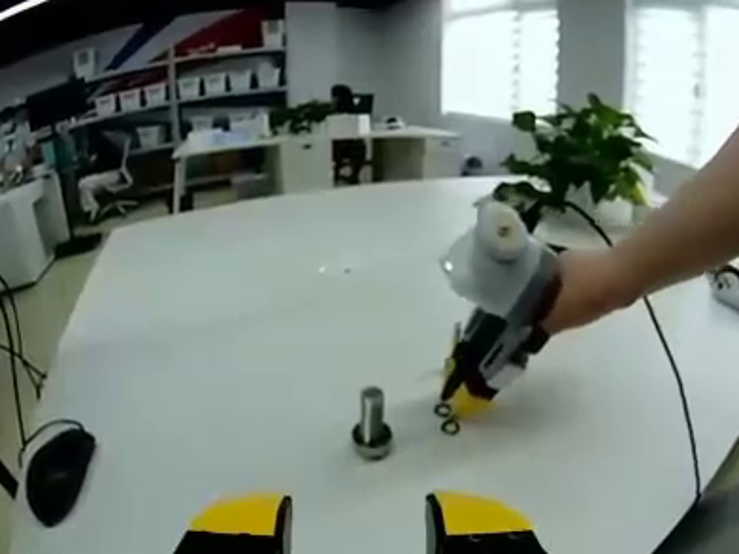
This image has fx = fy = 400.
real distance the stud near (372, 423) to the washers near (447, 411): 0.10 m
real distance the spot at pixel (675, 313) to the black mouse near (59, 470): 0.90 m
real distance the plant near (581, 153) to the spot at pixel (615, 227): 0.28 m
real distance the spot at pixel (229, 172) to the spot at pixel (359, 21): 3.01 m
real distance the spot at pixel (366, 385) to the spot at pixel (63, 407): 0.37 m
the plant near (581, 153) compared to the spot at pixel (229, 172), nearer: the plant near (581, 153)
